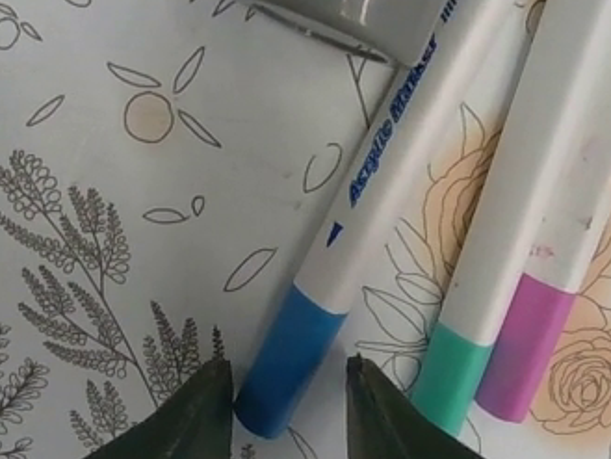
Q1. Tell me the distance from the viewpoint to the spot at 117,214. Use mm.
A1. 139

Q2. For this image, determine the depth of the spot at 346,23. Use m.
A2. 0.107

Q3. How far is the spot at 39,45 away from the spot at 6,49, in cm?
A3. 0.6

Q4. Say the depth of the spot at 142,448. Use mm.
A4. 93

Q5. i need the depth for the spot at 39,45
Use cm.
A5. 13.0

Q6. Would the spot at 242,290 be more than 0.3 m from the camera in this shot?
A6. no

